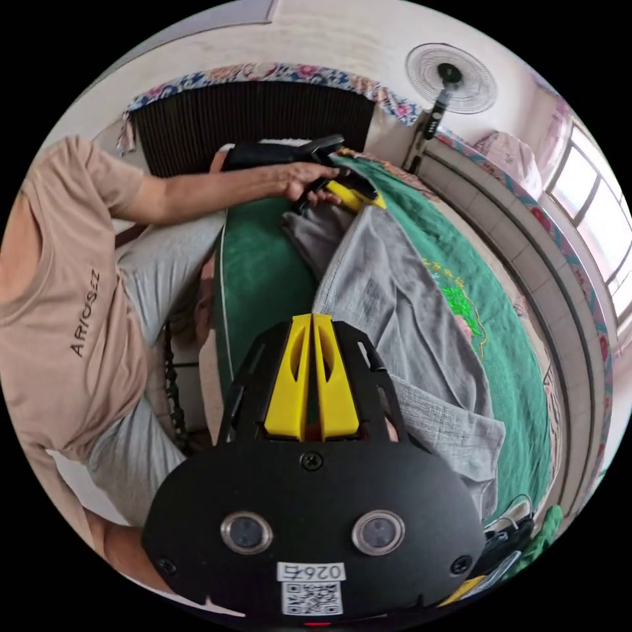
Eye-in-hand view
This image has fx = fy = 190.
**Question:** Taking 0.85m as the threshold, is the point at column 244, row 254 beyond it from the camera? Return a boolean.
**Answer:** false

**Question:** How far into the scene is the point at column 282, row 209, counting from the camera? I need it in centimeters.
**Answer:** 53.2cm

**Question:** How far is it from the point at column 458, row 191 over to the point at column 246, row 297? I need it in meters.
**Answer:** 1.836m

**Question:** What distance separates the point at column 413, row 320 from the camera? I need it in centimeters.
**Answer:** 38.7cm

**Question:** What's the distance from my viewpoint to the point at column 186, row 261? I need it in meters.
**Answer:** 0.397m

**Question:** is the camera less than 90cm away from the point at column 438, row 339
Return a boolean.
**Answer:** true

